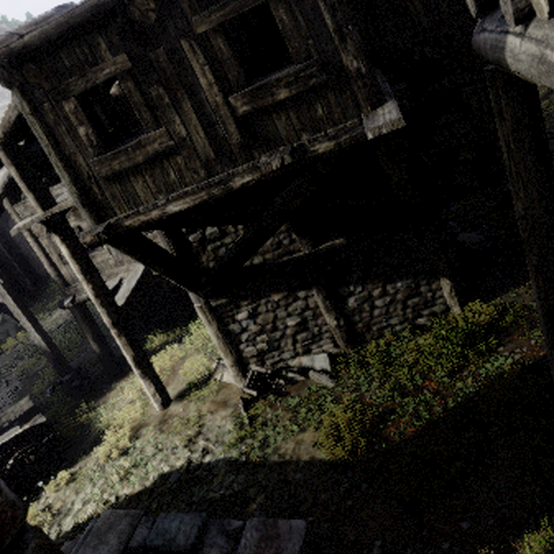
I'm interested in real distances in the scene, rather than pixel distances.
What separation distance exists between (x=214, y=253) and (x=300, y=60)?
4990mm

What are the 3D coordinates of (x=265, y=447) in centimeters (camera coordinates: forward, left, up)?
(1005, 22, -306)

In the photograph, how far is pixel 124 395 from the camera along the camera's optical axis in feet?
47.7

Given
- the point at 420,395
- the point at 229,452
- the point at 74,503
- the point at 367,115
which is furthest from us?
the point at 74,503

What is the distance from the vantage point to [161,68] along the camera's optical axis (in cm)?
695

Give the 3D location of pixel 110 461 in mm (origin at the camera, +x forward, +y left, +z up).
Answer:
(12130, 3650, -3961)

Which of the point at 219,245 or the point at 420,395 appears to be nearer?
the point at 420,395

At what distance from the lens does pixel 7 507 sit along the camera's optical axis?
302cm

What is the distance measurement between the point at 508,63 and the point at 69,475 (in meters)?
12.3

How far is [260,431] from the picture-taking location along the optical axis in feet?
34.4

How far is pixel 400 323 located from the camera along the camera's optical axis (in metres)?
11.2

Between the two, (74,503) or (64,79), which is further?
(74,503)

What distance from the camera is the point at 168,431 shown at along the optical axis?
1202 cm

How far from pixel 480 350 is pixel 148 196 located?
6335 millimetres

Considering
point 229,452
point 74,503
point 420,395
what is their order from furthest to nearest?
point 74,503 > point 229,452 > point 420,395

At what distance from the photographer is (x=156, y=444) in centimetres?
1190

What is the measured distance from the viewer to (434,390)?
9.25 metres

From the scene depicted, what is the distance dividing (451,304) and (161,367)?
819 cm

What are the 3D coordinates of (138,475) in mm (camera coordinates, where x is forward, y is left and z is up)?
(11206, 2797, -3943)

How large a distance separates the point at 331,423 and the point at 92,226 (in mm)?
5303

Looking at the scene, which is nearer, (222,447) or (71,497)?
(222,447)

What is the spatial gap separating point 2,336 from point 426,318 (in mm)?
19930

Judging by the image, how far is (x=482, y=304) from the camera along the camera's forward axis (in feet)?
35.9
